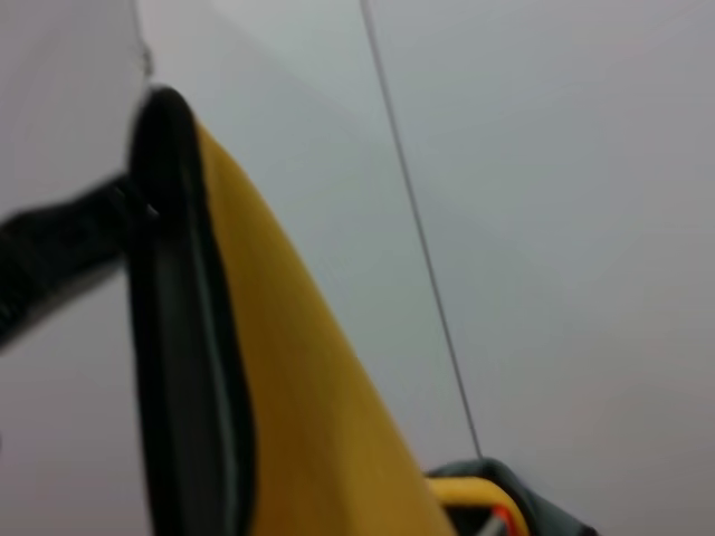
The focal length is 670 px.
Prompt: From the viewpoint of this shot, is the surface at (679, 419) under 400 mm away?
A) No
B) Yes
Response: A) No

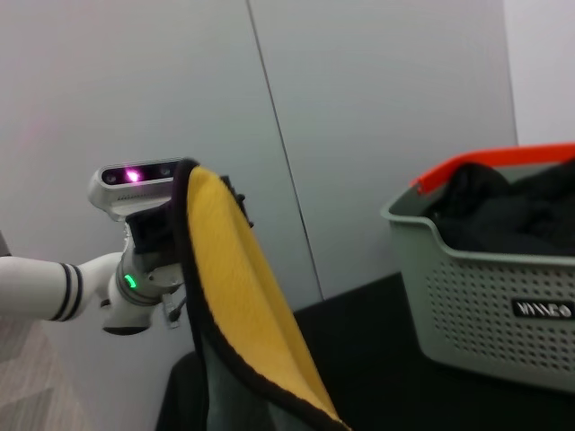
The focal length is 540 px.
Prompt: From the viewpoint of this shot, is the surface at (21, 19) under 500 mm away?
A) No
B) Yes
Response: A) No

